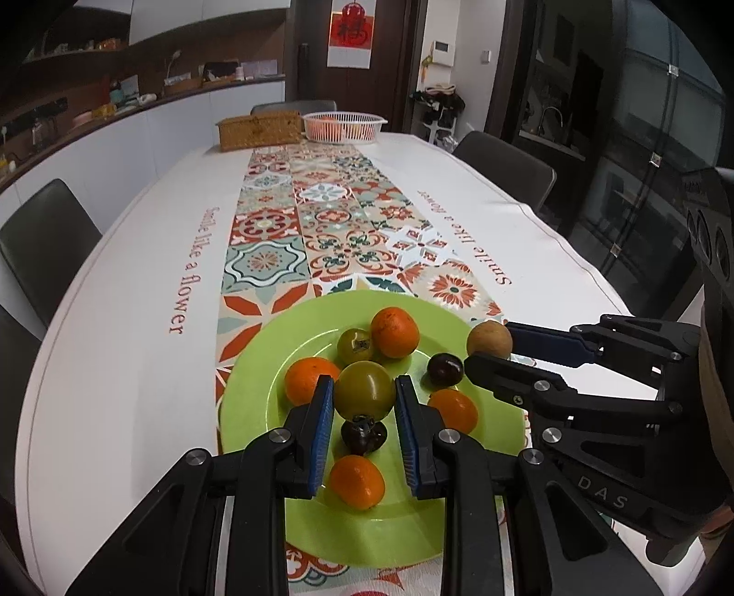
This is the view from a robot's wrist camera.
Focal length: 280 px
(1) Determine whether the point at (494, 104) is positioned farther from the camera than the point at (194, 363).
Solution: yes
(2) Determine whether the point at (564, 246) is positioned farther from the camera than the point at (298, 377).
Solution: yes
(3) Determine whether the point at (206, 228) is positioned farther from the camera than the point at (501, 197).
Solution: no
